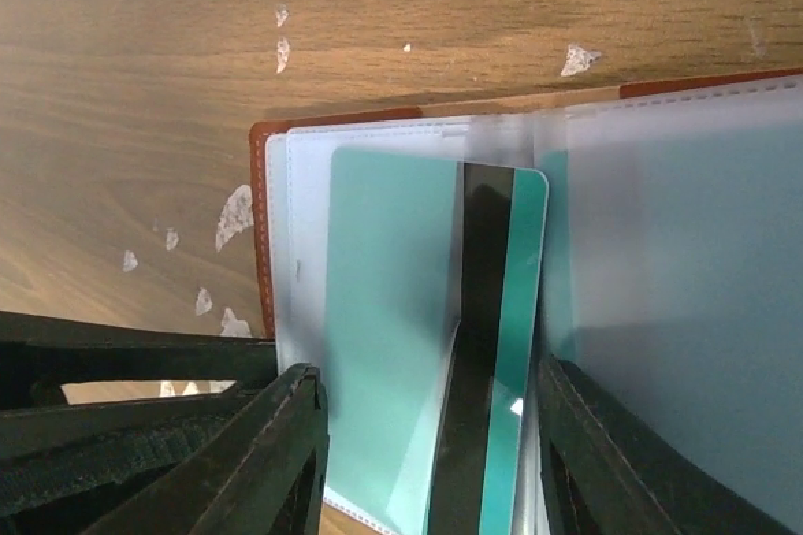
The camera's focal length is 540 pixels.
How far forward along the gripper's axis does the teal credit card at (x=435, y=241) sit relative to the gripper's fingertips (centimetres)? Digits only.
2.2
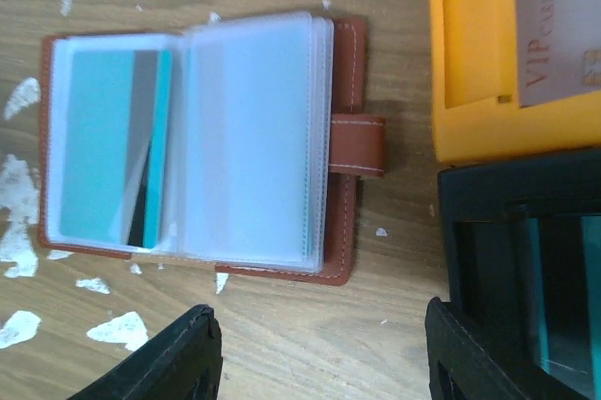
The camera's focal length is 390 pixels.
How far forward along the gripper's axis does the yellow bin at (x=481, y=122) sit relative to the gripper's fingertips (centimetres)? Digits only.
2.8
